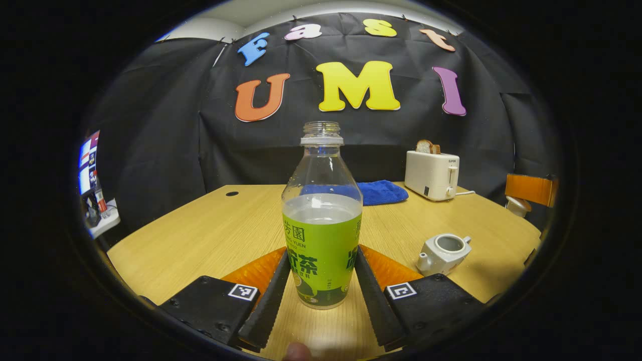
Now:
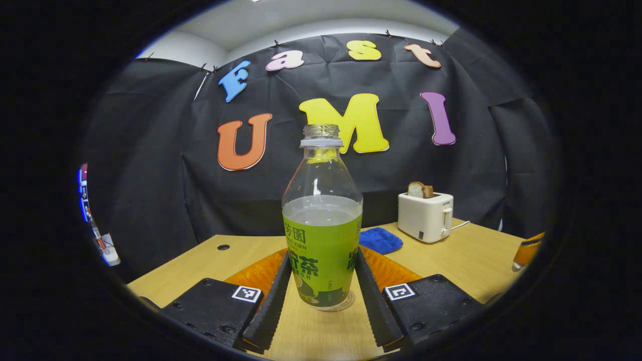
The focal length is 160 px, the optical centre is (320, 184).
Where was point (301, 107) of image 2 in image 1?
[318, 68]
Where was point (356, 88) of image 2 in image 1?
[371, 56]
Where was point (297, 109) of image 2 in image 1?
[314, 70]
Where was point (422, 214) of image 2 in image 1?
[428, 170]
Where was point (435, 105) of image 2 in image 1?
[447, 79]
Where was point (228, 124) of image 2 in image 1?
[247, 83]
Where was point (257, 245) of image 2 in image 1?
[265, 192]
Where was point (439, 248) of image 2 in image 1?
[444, 207]
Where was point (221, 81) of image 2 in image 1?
[241, 50]
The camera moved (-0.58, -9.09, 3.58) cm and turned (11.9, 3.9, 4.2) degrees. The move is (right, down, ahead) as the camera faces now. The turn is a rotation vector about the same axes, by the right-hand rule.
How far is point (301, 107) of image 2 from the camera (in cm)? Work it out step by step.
Same point in image 1: (318, 68)
Lens distortion: too large to triangulate
Estimated depth: about 60.4 cm
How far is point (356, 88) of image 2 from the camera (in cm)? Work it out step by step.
Same point in image 1: (371, 56)
Lens distortion: too large to triangulate
Estimated depth: about 58.4 cm
